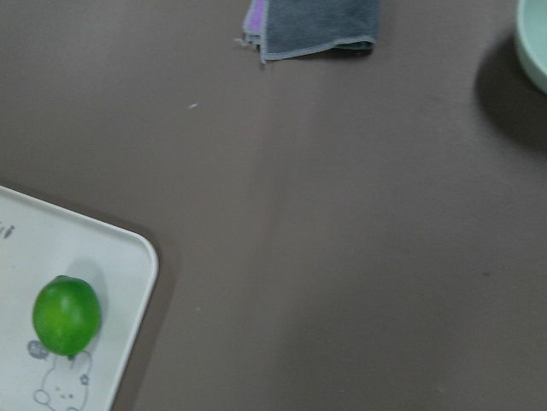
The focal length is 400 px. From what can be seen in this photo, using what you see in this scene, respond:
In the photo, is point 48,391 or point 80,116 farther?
point 80,116

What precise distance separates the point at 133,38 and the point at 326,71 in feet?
0.71

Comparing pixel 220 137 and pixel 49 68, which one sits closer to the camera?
pixel 220 137

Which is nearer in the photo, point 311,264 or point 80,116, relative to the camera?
point 311,264

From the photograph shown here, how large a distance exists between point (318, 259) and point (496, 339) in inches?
5.71

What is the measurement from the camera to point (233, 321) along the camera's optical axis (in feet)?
1.13

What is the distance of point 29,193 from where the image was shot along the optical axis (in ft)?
1.39

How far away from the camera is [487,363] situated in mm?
293

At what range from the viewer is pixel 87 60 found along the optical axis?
0.44 m

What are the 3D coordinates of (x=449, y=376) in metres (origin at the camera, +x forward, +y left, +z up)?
(0.297, -0.132, -0.129)

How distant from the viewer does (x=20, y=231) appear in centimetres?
41.5

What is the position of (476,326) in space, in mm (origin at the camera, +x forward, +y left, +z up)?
(299, -153, -93)

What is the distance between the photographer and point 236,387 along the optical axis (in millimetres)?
334

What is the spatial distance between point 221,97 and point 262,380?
0.858ft

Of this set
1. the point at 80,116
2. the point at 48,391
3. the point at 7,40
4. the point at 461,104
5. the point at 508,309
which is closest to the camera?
the point at 508,309

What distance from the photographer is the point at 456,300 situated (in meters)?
0.30

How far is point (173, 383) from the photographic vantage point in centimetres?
34.8

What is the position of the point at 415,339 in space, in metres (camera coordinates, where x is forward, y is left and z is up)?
(0.307, -0.110, -0.105)

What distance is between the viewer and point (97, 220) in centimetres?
39.3

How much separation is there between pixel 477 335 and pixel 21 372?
0.41 metres

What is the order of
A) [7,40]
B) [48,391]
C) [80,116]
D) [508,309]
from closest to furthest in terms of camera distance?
[508,309] < [48,391] < [80,116] < [7,40]

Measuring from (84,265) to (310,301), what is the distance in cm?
22.6

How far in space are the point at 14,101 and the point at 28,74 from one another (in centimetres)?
3.5
